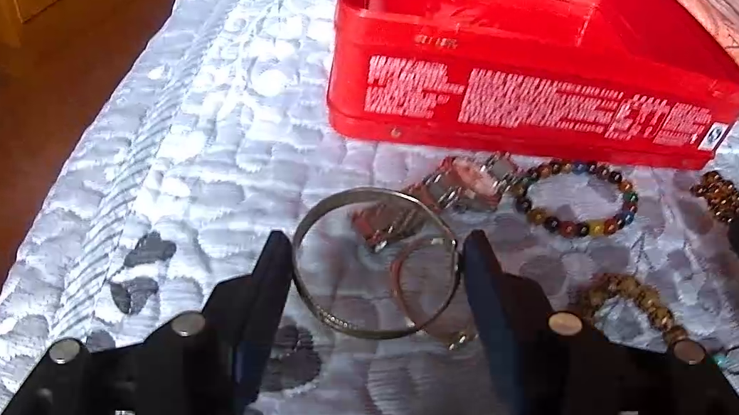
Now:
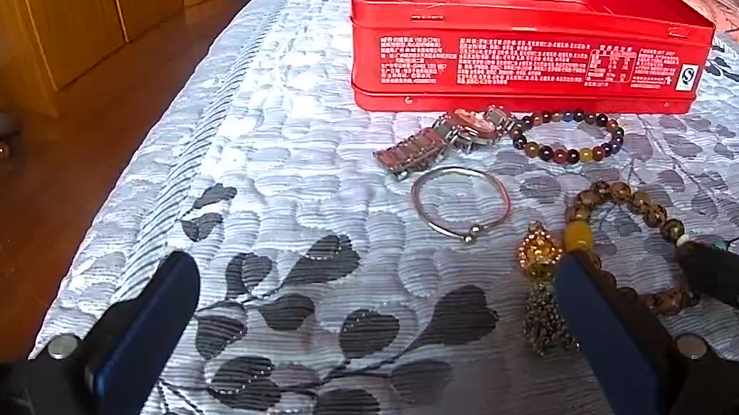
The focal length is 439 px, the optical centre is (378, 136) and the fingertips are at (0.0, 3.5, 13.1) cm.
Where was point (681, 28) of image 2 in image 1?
[722, 85]
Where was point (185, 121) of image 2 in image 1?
[124, 128]
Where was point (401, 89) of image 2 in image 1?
[388, 119]
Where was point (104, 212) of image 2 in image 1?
[27, 249]
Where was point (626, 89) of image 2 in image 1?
[648, 144]
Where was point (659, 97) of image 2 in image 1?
[679, 154]
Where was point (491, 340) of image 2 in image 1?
out of view
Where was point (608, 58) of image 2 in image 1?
[638, 110]
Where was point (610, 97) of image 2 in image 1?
[628, 150]
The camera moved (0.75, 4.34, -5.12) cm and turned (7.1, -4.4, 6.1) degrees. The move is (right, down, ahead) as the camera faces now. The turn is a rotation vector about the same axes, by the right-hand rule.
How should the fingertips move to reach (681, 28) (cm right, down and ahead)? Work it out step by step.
Same point in image 1: (722, 85)
Lens distortion: too large to triangulate
Depth by eye ~ 22.2 cm
Right of the camera ~ 19.2 cm
Down from the camera ~ -6.9 cm
From the fingertips = (right, down, depth) - fingertips = (19.2, -6.9, 22.2) - (0.0, 3.5, 13.1) = (19.2, -10.4, 9.1) cm
Is that point where the fingertips would close? no
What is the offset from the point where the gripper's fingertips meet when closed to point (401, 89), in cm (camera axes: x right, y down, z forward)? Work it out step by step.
Same point in image 1: (388, 119)
Lens distortion: small
Without the rotation = (388, 119) rotated by (-7.1, 4.4, -6.1) degrees = (423, 171)
Disparity in y = 171 - 89 = 82 px
Pixels from centre = 171 - 136 = 35 px
Depth = (focal length * move down - pixels from centre * move ahead) / disparity = (439 * 4.34 - 35 * (-5.12)) / 82 = (1905.26 - (-179.2)) / 82 = 2084.46 / 82 = 25.4 cm
Right of the camera = (x - centre x) * depth / focal length = (401 - 378) * 25.4 / 439 = 1.3 cm
Down from the camera = (y - centre y) * depth / focal length = (89 - 136) * 25.4 / 439 = -2.7 cm
From the fingertips = (right, down, depth) - fingertips = (1.3, -2.7, 25.4) - (0.0, 3.5, 13.1) = (1.3, -6.2, 12.3) cm
Is that point where the fingertips would close? no
